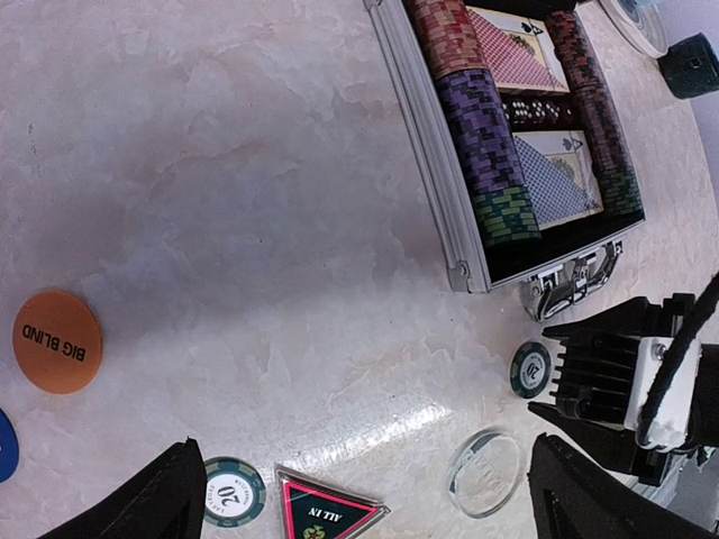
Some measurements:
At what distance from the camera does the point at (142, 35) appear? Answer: 0.166 m.
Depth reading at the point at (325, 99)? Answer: 0.206 m.
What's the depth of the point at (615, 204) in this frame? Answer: 0.258 m.
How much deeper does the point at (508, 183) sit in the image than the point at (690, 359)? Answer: 0.066 m.
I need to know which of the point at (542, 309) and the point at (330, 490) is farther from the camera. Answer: The point at (542, 309).
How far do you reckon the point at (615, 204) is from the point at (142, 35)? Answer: 0.335 m.
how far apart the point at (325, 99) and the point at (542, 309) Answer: 0.183 m.
